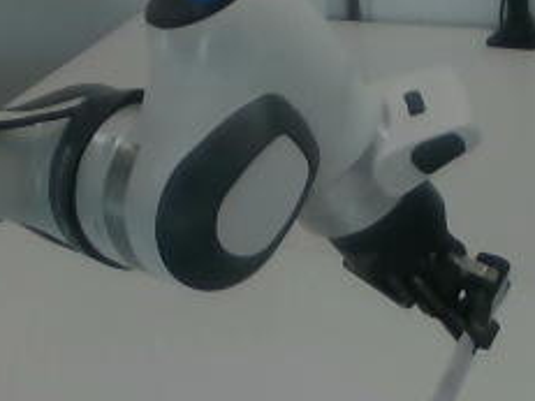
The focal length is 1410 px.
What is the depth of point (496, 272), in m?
0.899
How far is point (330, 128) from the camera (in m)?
0.796
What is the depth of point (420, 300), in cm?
96.1
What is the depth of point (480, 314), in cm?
93.4
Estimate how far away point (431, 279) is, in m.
0.921
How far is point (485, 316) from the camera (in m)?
0.934
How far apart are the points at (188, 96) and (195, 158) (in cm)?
3.4
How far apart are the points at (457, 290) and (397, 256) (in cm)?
8.0
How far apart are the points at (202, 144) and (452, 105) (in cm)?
17.1
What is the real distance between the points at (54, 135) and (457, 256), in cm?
26.9
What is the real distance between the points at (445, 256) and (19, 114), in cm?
28.1
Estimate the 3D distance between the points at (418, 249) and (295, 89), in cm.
15.9
